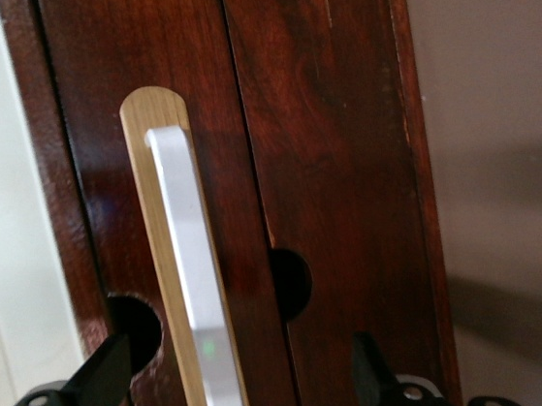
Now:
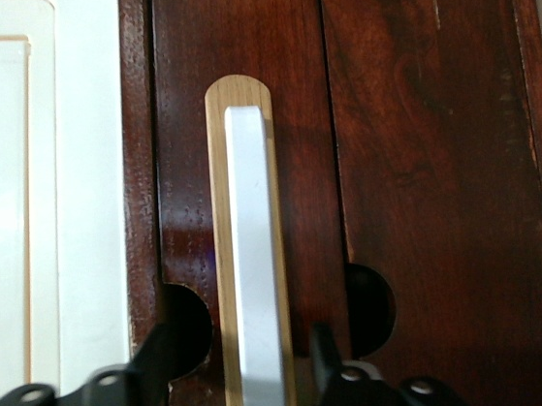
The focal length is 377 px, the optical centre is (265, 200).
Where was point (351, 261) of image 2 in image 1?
[273, 246]
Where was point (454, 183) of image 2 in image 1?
[350, 168]
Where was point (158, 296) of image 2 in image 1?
[104, 309]
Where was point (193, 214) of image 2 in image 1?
[126, 229]
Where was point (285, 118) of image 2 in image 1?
[202, 125]
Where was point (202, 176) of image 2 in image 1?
[129, 192]
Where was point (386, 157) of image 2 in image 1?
[294, 152]
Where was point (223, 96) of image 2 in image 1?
[139, 110]
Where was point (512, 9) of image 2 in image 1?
[388, 7]
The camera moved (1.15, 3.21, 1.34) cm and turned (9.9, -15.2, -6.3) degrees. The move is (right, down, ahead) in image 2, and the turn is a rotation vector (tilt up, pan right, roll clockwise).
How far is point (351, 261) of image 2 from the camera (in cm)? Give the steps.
Match in image 1: (273, 246)
Lens distortion: small
Without the rotation = (273, 246) rotated by (-9.9, 15.2, 6.3) degrees = (369, 324)
Disparity in y = 324 − 261 = 63 px
Pixels from centre = 324 − 200 = 124 px
Depth = (focal length × move down − pixels from centre × move ahead) ÷ disparity = (377 × 3.21 − 124 × 1.34) ÷ 63 = (1210.17 − 166.16) ÷ 63 = 1044.01 ÷ 63 = 16.6 cm
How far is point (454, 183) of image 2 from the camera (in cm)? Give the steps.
Match in image 1: (350, 168)
Lens distortion: small
Without the rotation = (350, 168) rotated by (-9.9, 15.2, 6.3) degrees = (465, 250)
Disparity in y = 250 − 183 = 67 px
Pixels from centre = 250 − 200 = 50 px
Depth = (focal length × move down − pixels from centre × move ahead) ÷ disparity = (377 × 3.21 − 50 × 1.34) ÷ 67 = (1210.17 − 67) ÷ 67 = 1143.17 ÷ 67 = 17.1 cm
